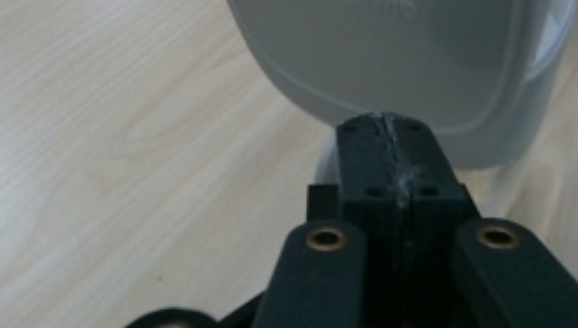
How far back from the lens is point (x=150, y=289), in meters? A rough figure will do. 0.23 meters
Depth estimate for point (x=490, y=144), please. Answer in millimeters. 144 millimeters
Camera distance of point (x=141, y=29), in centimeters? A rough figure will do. 36 centimeters
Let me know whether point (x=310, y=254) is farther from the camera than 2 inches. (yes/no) yes
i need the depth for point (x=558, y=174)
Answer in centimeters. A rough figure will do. 23 centimeters
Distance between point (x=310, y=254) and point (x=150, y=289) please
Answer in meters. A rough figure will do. 0.17 meters
